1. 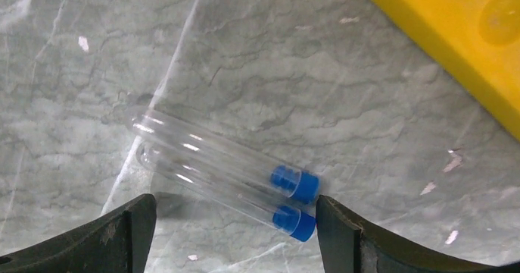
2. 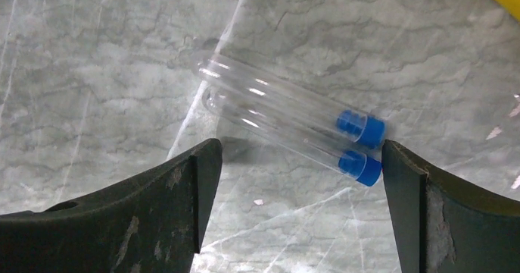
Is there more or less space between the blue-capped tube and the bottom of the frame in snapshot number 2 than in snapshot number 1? more
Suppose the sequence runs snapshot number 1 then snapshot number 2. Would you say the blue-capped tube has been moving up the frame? yes
